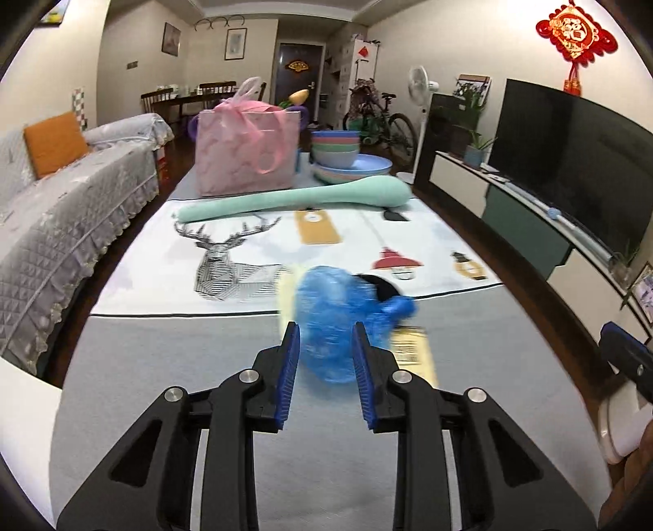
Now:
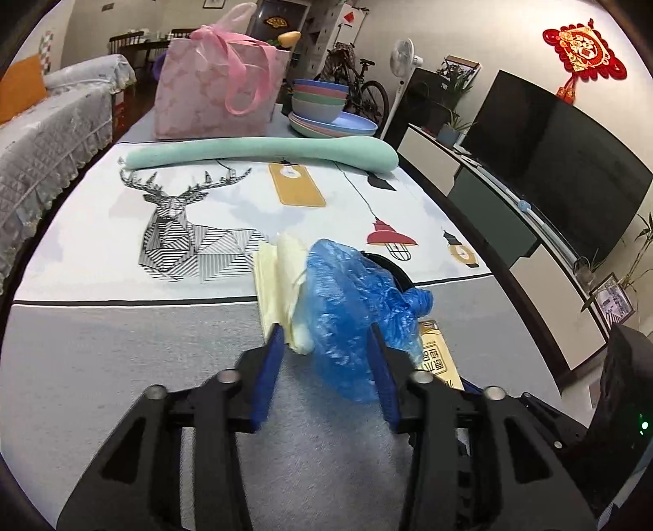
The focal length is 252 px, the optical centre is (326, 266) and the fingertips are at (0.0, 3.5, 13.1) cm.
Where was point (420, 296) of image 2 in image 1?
[399, 304]
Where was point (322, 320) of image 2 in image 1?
[307, 327]
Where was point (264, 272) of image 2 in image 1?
[285, 293]
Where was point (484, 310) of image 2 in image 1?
[484, 316]
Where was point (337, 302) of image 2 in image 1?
[320, 312]
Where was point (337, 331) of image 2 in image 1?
[318, 335]
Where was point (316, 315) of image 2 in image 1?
[304, 322]
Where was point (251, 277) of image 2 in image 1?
[276, 297]
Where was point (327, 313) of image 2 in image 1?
[311, 321]
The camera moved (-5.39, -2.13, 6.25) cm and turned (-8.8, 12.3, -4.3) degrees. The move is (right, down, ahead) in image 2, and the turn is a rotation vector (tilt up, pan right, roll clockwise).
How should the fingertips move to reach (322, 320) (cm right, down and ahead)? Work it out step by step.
Match in image 1: (307, 327)
Lens distortion: small
With the camera's turn undone = (307, 327) rotated by (8.8, -12.3, 4.3) degrees = (249, 285)
Disparity in x = 249 - 322 = -73 px
Pixels from centre = 249 - 326 = -77 px
Depth = (focal length × move right - pixels from centre × move ahead) / disparity = (252 × (-5.39) - (-77) × 6.25) / (-73) = (-1358.28 - (-481.25)) / (-73) = -877.03 / (-73) = 12.0 cm
Right of the camera = (x - centre x) × depth / focal length = (322 - 326) × 12.0 / 252 = -0.2 cm
Down from the camera = (y - centre y) × depth / focal length = (320 - 266) × 12.0 / 252 = 2.6 cm
From the fingertips = (right, down, depth) - fingertips = (-0.2, 2.6, 12.0) - (0.0, 3.5, 13.1) = (-0.2, -0.9, -1.1) cm
Between the fingers? maybe
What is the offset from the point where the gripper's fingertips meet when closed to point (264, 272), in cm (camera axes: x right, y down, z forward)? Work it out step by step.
Match in image 1: (285, 293)
Lens distortion: small
With the camera's turn undone = (285, 293) rotated by (8.8, -12.3, 4.3) degrees = (226, 249)
Disparity in x = 226 - 264 = -38 px
Pixels from centre = 226 - 326 = -100 px
Depth = (focal length × move right - pixels from centre × move ahead) / disparity = (252 × (-5.39) - (-100) × 6.25) / (-38) = (-1358.28 - (-625)) / (-38) = -733.28 / (-38) = 19.3 cm
Right of the camera ≈ -4.9 cm
Down from the camera ≈ 0.5 cm
From the fingertips = (right, down, depth) - fingertips = (-4.9, 0.5, 19.3) - (0.0, 3.5, 13.1) = (-4.9, -3.0, 6.2) cm
Between the fingers? no
